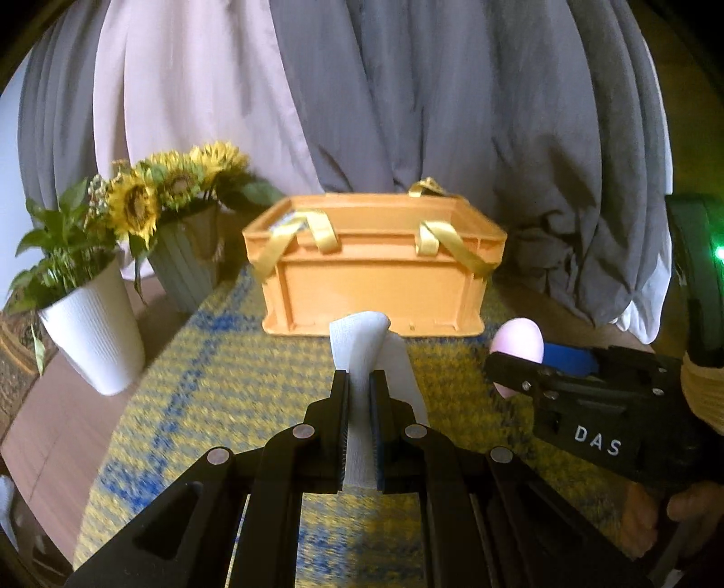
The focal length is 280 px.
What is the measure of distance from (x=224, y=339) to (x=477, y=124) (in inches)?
19.26

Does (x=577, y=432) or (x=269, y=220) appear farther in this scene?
(x=269, y=220)

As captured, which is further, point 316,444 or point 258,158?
point 258,158

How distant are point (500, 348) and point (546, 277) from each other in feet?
1.278

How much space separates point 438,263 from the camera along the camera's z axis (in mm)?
287

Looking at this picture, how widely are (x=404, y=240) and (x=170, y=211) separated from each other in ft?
0.959

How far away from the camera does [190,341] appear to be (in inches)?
13.12

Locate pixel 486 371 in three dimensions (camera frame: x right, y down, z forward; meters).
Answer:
(0.079, 0.039, 0.157)

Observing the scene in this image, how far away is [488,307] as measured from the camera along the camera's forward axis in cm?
39.6

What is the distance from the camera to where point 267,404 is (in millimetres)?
259

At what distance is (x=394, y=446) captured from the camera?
0.228 feet

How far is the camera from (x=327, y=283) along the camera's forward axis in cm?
31.0

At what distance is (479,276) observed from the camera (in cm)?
29.5

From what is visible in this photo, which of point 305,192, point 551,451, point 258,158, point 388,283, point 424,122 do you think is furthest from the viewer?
point 305,192

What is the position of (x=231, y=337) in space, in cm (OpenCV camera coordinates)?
(-17.1, 4.0, 34.6)

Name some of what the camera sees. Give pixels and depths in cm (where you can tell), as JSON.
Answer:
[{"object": "white folded cloth", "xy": [362, 348], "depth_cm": 12.7}, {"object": "orange crate", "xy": [375, 271], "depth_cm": 29.7}, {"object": "green plant", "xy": [63, 239]}]

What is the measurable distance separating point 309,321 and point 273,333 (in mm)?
49

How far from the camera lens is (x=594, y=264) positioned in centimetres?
35.3
